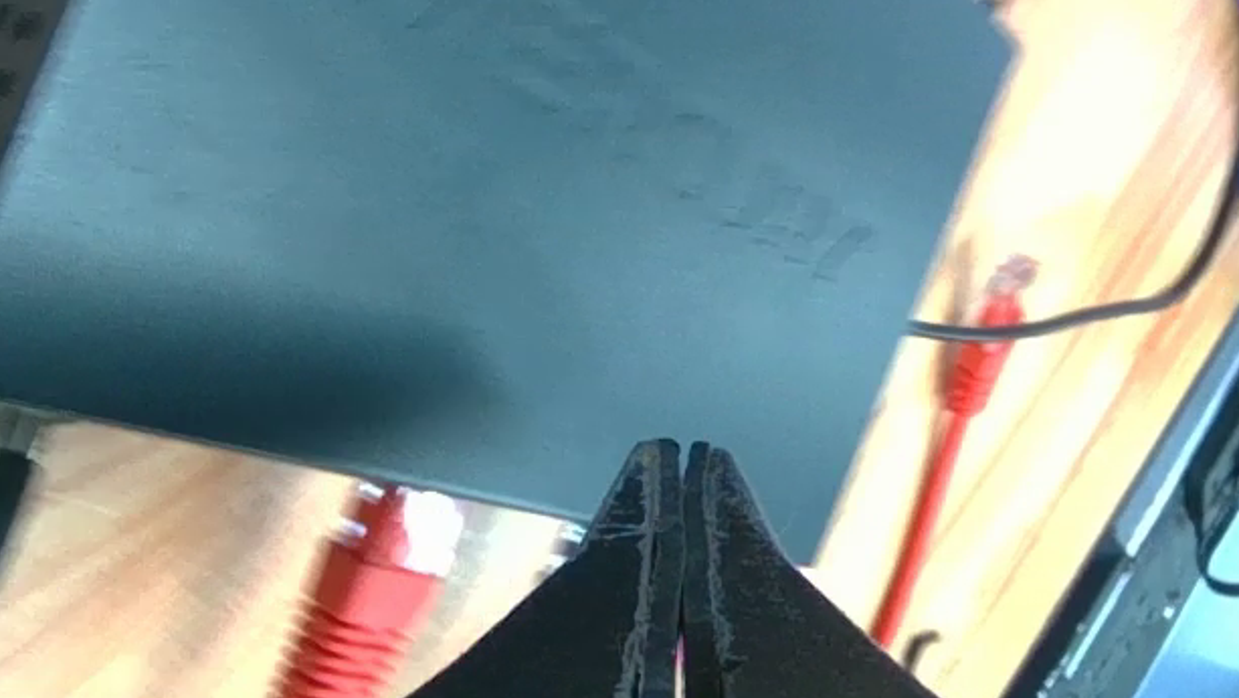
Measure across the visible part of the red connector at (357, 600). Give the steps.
Real span ≈ 1.4 cm
Edges: (315, 582), (419, 627)
Span in the image = sqrt((419 - 315)^2 + (627 - 582)^2) = 113 px
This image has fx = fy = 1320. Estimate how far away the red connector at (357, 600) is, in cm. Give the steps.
Distance from the camera = focal length * real span / span in the image = 1320 * 1.4 / 113 = 16.4 cm
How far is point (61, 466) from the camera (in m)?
0.15
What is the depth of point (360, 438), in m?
0.14
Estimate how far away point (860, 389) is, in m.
0.23
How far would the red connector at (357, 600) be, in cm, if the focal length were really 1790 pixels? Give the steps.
Distance from the camera = focal length * real span / span in the image = 1790 * 1.4 / 113 = 22.2 cm
